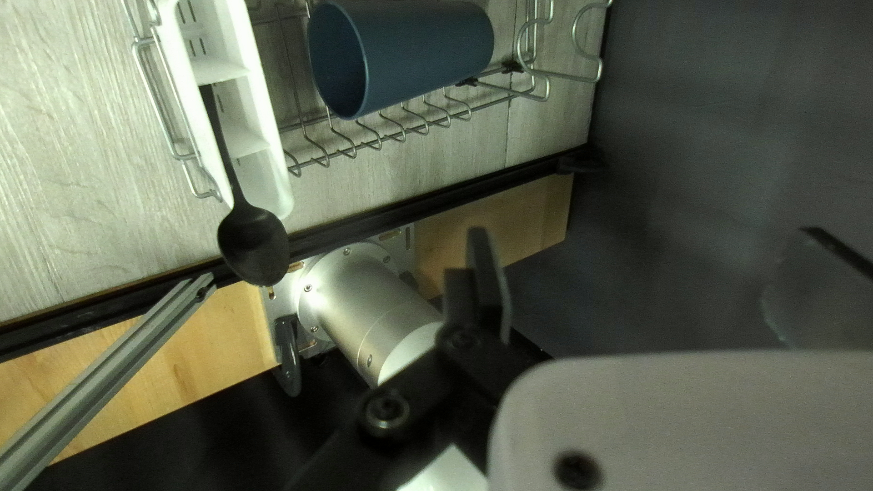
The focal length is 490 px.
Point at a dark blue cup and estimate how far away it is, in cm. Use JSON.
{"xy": [402, 52], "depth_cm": 37.5}
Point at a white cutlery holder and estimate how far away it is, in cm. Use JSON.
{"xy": [233, 102], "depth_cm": 34.7}
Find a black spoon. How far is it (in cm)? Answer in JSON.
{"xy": [248, 238], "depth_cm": 30.1}
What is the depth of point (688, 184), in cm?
64.0
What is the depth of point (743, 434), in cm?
7.1
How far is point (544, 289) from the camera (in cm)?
89.0
